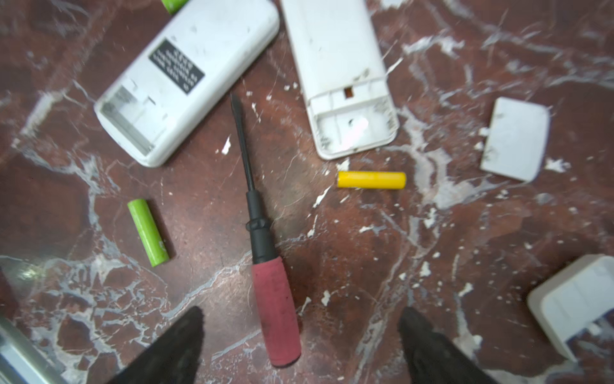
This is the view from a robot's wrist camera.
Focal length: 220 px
The end effector reaches the lime green battery at 137,205 with its fingertips after moving ten centimetres to the left, two centimetres up and six centimetres forward.
Right now, the screwdriver at 269,277 is four centimetres from the gripper tips.
To be in line with the yellow battery at 350,179, the fingertips should slide four centimetres to the right.
The camera's distance to the yellow battery at 350,179 comes out to fourteen centimetres.
